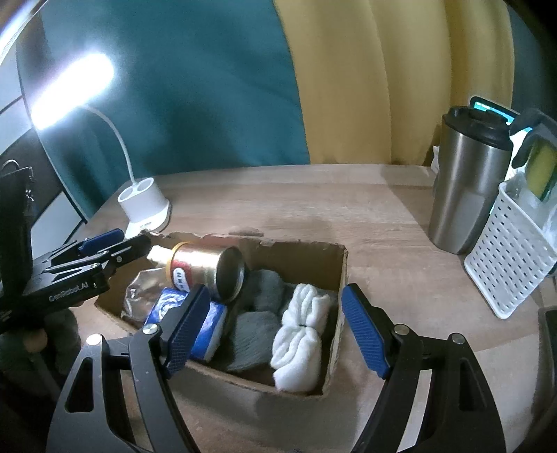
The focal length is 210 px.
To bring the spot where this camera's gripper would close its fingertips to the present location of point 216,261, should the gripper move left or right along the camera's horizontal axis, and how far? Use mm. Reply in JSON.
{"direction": "left", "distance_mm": 53}

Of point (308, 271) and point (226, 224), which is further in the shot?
point (226, 224)

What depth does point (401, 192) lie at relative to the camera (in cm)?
30.7

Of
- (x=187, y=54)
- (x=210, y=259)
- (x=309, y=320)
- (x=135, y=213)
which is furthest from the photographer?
(x=135, y=213)

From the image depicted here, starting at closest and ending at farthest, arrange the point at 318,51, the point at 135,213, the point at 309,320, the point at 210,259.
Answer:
the point at 309,320 < the point at 210,259 < the point at 318,51 < the point at 135,213

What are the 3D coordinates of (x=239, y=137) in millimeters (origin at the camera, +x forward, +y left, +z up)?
(408, 75, 185)

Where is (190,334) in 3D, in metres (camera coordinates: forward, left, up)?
(0.081, 0.038, -0.047)

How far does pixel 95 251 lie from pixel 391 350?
0.877 ft

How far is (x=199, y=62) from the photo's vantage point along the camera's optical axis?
28.4 cm

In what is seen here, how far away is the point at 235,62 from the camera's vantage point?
0.921 feet

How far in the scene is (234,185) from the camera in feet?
1.376

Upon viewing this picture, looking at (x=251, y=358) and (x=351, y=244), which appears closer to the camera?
(x=251, y=358)

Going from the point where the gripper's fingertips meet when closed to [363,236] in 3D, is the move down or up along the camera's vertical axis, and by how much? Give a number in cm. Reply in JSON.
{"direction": "up", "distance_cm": 2.6}

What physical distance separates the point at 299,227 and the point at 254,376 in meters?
0.202

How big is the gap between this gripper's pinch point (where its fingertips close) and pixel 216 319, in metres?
0.077

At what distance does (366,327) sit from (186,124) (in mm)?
478

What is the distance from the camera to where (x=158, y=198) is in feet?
1.218

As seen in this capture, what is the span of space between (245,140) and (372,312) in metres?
0.405

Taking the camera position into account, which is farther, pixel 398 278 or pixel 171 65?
pixel 171 65

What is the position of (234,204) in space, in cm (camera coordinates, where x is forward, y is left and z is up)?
(37.1, 7.2, 4.1)

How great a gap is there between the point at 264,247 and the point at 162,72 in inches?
16.07

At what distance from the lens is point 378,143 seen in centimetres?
34.0

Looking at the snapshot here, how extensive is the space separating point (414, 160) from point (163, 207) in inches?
20.25

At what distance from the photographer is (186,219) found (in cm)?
36.7

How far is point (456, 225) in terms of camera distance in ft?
0.587

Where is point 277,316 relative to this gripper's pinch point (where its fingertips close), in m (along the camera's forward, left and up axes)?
(0.046, 0.000, -0.040)

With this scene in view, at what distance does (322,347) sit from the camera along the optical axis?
5.93 inches
